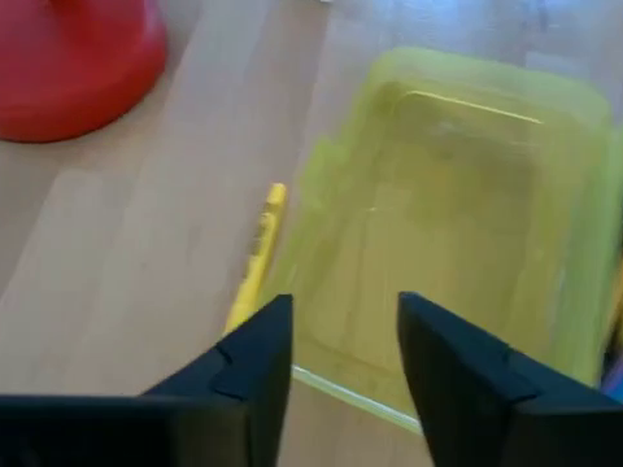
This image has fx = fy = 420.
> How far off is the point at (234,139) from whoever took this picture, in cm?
The camera is 25.8 centimetres from the point at (234,139).
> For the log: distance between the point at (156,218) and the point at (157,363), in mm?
Roughly 80 millimetres.
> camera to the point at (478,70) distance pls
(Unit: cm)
Roughly 29.2 centimetres.
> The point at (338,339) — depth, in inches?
The depth is 8.4 inches.
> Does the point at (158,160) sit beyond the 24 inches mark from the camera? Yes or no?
No
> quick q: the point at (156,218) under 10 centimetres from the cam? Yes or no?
No
